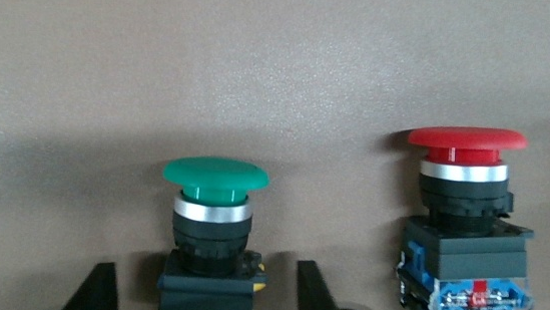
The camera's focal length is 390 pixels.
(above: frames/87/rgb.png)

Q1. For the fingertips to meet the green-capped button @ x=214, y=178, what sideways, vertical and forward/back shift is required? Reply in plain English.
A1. The arm brings its fingertips to the green-capped button @ x=214, y=178 by translating the gripper 5 millimeters to the right, 48 millimeters up and 25 millimeters back.

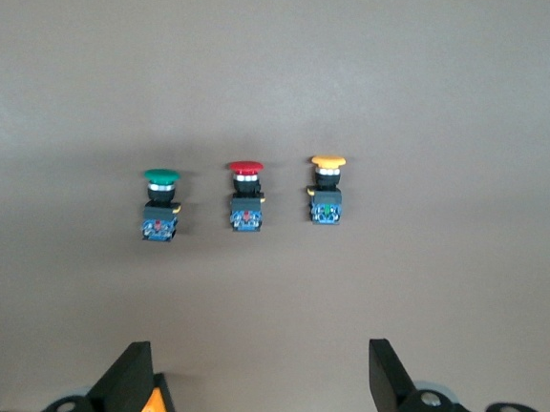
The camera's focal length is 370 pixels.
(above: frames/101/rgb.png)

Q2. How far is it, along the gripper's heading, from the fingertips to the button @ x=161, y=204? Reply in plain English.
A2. Looking down the gripper's axis, the fingertips are behind the button @ x=161, y=204 by 257 millimeters.

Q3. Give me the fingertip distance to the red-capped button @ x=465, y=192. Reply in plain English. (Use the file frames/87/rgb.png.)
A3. From the end effector fingertips to the red-capped button @ x=465, y=192 it is 105 millimeters.

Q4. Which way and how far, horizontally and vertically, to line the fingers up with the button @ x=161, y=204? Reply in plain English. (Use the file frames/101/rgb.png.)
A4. To point right at the button @ x=161, y=204, I need to shift 126 millimeters to the left and 39 millimeters up.

